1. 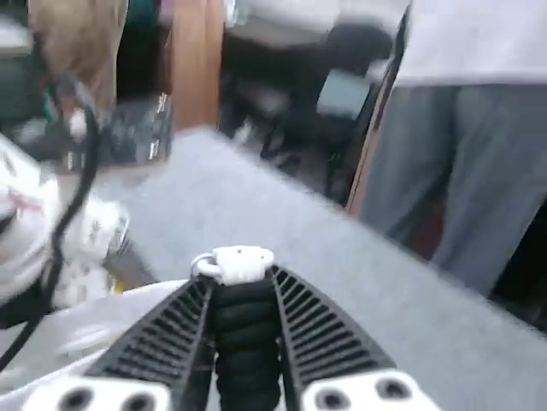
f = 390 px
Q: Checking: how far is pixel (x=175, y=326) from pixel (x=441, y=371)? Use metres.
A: 0.401 metres
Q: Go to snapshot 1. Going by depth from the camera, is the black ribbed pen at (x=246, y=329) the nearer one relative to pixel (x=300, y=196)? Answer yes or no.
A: yes
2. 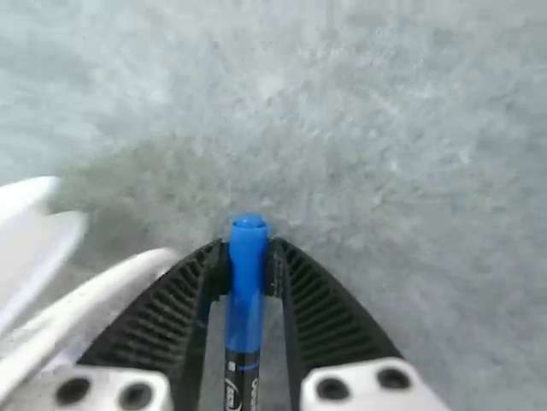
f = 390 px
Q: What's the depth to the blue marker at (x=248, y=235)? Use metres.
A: 0.116 metres
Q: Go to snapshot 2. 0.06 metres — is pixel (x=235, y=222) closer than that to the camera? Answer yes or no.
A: no
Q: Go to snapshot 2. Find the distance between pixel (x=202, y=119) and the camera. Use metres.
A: 0.122 metres
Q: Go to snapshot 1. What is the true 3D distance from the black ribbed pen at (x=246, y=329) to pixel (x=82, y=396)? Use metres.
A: 0.047 metres
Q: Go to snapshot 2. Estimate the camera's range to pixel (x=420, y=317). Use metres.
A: 0.128 metres
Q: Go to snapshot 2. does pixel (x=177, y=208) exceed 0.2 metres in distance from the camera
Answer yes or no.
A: no
